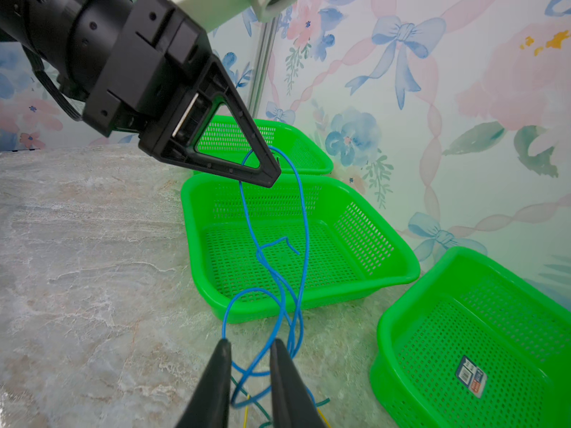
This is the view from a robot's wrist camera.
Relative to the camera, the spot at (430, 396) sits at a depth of 37.7 centimetres.
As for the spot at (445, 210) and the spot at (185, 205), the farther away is the spot at (445, 210).
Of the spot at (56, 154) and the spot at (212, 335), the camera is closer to the spot at (212, 335).
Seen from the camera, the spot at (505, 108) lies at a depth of 47.3 centimetres.
